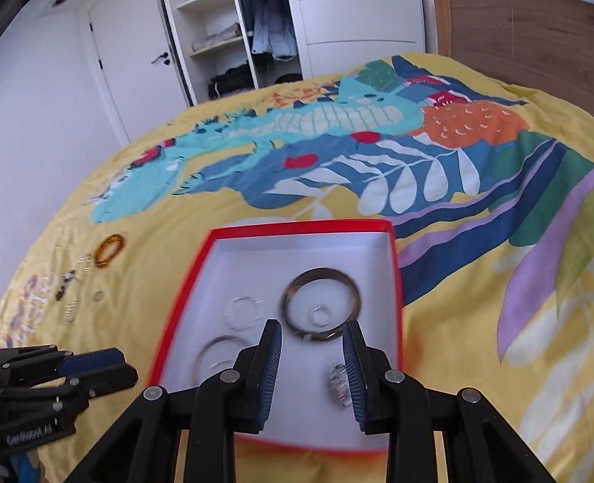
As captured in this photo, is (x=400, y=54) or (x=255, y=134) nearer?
(x=255, y=134)

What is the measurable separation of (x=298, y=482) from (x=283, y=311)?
0.155 meters

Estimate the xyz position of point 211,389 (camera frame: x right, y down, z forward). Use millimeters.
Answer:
(-27, 44, 66)

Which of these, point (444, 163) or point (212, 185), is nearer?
point (444, 163)

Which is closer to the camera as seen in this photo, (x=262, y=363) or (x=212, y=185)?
(x=262, y=363)

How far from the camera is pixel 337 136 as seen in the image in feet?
1.560

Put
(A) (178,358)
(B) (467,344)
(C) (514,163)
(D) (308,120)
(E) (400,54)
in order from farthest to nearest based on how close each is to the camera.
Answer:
(E) (400,54) → (D) (308,120) → (C) (514,163) → (A) (178,358) → (B) (467,344)

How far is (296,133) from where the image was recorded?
53.4 cm

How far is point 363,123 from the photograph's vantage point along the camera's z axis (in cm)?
51.3

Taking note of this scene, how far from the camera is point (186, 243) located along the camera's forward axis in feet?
1.119

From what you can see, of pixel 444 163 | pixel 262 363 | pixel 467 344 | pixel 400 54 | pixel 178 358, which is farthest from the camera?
pixel 400 54

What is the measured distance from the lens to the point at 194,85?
1286mm

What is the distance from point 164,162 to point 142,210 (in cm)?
23.1

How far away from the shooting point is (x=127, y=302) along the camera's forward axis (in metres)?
0.292

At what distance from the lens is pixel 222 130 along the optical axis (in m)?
0.693

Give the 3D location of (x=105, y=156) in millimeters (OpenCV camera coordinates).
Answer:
(-1766, -816, 1797)

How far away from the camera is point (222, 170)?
18.73 inches

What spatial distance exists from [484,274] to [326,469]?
226 mm

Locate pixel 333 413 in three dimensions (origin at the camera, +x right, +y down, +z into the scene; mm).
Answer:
(27, 130, 164)

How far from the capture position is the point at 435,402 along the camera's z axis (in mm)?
60

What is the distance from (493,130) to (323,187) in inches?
12.34

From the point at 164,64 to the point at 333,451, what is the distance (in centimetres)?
224.1

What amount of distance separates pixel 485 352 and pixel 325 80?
109.7 centimetres
